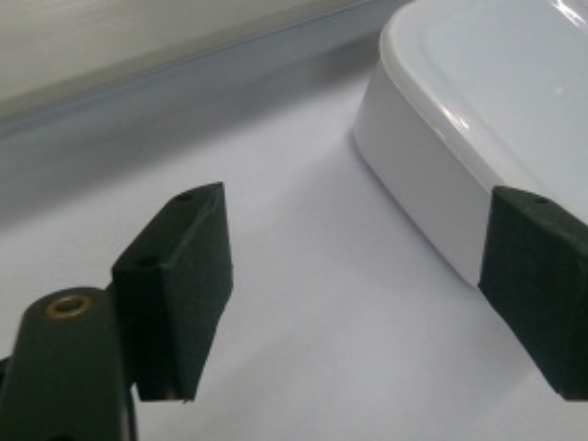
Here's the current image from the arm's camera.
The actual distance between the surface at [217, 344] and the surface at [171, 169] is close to 3.0 in.
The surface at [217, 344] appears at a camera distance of 6.7 in.
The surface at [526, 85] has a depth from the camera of 6.9 in.
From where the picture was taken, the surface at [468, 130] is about 6.2 in away.
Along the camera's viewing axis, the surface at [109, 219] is 7.4 in out.
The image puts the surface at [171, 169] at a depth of 8.0 in.
